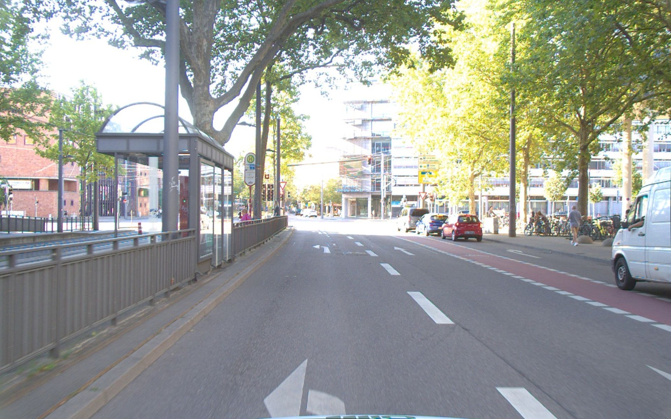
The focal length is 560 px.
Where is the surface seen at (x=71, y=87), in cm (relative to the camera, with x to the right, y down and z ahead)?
(-1823, -764, 3810)

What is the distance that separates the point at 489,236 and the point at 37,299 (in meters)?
31.4

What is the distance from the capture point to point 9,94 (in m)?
27.1

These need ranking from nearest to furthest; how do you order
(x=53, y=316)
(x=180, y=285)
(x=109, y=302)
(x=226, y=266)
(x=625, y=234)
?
(x=53, y=316)
(x=109, y=302)
(x=180, y=285)
(x=625, y=234)
(x=226, y=266)

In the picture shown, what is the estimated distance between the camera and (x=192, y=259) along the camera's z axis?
9921 millimetres

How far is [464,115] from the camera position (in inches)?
1514

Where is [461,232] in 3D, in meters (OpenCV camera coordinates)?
(6.68, 1.41, 31.29)

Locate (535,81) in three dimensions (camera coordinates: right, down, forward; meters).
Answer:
(10.21, -6.27, 29.66)

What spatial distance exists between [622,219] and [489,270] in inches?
175

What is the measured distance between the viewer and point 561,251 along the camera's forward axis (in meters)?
23.4

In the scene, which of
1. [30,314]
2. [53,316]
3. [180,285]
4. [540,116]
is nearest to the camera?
[30,314]

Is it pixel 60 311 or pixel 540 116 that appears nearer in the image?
pixel 60 311

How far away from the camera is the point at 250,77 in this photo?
16.5m

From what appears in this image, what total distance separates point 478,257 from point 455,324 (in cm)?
1305

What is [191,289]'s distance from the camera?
972 centimetres

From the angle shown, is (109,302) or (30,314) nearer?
(30,314)

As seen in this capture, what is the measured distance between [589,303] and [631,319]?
147cm

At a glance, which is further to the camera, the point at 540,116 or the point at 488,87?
the point at 488,87

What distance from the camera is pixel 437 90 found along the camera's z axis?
49317 millimetres

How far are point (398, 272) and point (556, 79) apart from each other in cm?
1778

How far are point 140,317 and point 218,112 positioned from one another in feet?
33.8

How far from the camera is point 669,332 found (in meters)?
7.63

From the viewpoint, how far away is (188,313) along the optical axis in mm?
7798
